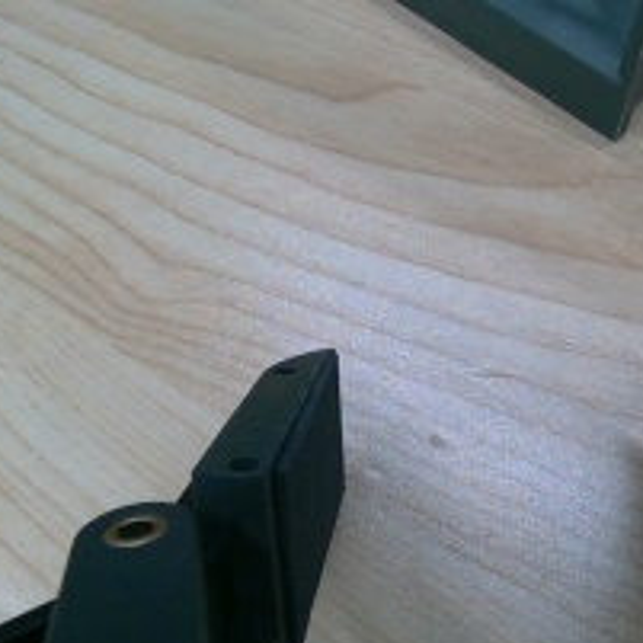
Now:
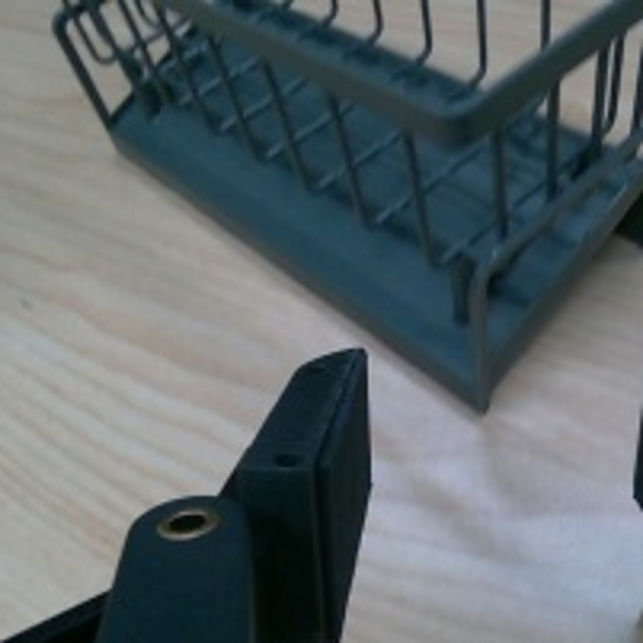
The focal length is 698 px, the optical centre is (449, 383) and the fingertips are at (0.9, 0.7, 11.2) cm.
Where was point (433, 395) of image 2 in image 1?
[543, 114]
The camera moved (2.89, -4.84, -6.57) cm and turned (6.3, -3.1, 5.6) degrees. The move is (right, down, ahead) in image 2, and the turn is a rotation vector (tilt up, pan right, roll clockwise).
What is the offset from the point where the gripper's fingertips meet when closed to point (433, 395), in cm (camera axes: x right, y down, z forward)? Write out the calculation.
In image 1: (543, 114)
Lens distortion: small
Without the rotation = (543, 114) rotated by (-6.3, 3.1, -5.6) degrees = (555, 188)
Disparity in y = 188 − 395 = -207 px
Pixels from centre = 188 − 383 = -195 px
Depth = (focal length × move down − pixels from centre × move ahead) ÷ disparity = (698 × (-4.84) − (-195) × (-6.57)) ÷ (-207) = (-3378.32 − 1281.15) ÷ (-207) = -4659.47 ÷ (-207) = 22.5 cm
Right of the camera = (x − centre x) × depth ÷ focal length = (433 − 449) × 22.5 ÷ 698 = -0.5 cm
Down from the camera = (y − centre y) × depth ÷ focal length = (395 − 383) × 22.5 ÷ 698 = 0.4 cm
From the fingertips = (right, down, depth) − fingertips = (-0.5, 0.4, 22.5) − (0.9, 0.7, 11.2) = (-1.4, -0.3, 11.3) cm
Between the fingers? no
